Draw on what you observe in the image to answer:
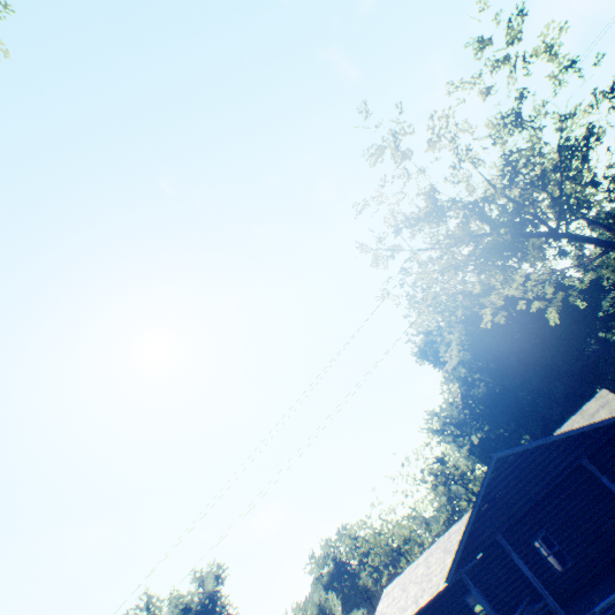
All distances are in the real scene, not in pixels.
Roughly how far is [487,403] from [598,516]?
19.1 m

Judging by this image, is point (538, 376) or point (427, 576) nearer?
point (427, 576)

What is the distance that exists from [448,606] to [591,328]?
37465mm

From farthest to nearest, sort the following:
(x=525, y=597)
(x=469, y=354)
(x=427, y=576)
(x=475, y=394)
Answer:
(x=475, y=394) → (x=469, y=354) → (x=427, y=576) → (x=525, y=597)

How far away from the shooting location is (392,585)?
1122 inches

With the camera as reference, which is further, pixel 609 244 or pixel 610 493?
pixel 610 493

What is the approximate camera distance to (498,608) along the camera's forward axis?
2050 cm

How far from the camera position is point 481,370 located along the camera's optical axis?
37.7m

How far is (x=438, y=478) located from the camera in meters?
64.8

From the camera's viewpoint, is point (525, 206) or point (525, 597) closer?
point (525, 206)

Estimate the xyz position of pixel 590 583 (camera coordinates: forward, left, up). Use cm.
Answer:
(1842, -1353, -1304)

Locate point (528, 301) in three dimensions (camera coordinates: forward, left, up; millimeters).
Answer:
(39184, -23647, 885)

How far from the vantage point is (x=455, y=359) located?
122 feet

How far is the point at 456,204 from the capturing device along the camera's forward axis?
18.2m

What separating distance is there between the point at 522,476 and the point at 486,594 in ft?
29.3

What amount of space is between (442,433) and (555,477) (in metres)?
24.7

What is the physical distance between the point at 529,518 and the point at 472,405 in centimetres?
1880

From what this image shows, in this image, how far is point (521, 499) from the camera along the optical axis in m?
16.7

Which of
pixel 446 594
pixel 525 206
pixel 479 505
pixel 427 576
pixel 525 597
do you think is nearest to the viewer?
pixel 525 206

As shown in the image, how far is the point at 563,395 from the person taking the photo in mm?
35971

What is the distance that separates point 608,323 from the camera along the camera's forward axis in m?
45.8

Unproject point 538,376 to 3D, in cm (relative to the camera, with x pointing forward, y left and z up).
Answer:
(3700, -2305, -661)

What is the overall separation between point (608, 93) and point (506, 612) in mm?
24573
